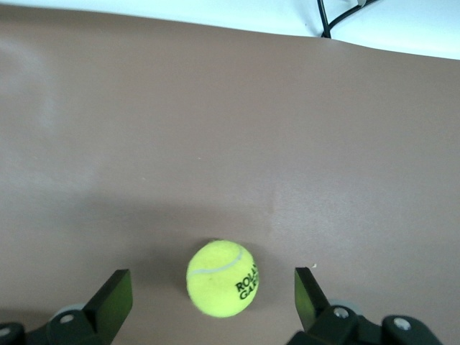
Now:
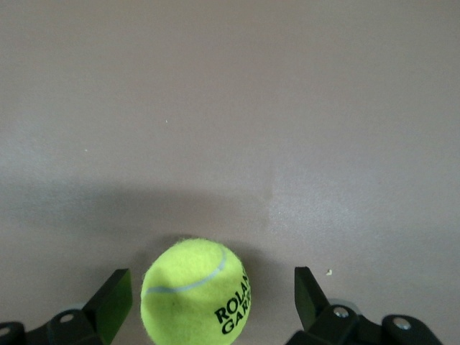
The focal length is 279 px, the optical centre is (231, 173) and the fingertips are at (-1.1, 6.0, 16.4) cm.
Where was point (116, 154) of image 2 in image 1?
[164, 181]
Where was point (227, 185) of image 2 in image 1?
[242, 203]
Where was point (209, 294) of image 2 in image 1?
[231, 274]
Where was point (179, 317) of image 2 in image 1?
[213, 287]
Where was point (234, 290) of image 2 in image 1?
[247, 272]
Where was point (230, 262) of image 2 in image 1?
[244, 255]
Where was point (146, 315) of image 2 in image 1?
[191, 287]
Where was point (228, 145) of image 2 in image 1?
[242, 175]
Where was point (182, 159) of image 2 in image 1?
[210, 185]
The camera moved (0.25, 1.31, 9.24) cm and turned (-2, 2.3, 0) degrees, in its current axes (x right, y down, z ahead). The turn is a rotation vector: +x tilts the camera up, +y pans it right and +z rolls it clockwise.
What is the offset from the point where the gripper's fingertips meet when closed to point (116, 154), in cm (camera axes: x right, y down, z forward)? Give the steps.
Same point in image 1: (164, 181)
Lens distortion: small
With the camera's turn undone = (164, 181) rotated by (2, -2.3, 0) degrees = (152, 171)
Parallax in x = 152 - 116 = 36 px
Pixels from centre = 152 - 231 = -79 px
Depth = (focal length * move right - pixels from centre * move ahead) / parallax = (279 * 0.25 - (-79) * 9.24) / 36 = (69.75 - (-729.96)) / 36 = 799.71 / 36 = 22.2 cm
Right of the camera = (x - centre x) * depth / focal length = (116 - 231) * 22.2 / 279 = -9.2 cm
Down from the camera = (y - centre y) * depth / focal length = (154 - 173) * 22.2 / 279 = -1.5 cm
From the fingertips = (right, down, depth) - fingertips = (-9.2, -1.5, 22.2) - (-1.1, 6.0, 16.4) = (-8.1, -7.5, 5.8) cm
Between the fingers? no
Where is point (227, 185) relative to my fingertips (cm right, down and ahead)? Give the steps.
Same point in image 1: (242, 203)
Lens distortion: small
With the camera's turn undone = (242, 203) rotated by (2, -2.3, 0) degrees = (231, 193)
Parallax in y = 193 - 185 = 8 px, too small to triangulate
Estimated depth: about 21.6 cm
Right of the camera = (x - centre x) * depth / focal length = (227 - 231) * 21.6 / 279 = -0.3 cm
Down from the camera = (y - centre y) * depth / focal length = (185 - 173) * 21.6 / 279 = 0.9 cm
From the fingertips = (right, down, depth) - fingertips = (-0.3, 0.9, 21.6) - (-1.1, 6.0, 16.4) = (0.8, -5.1, 5.2) cm
Between the fingers? no
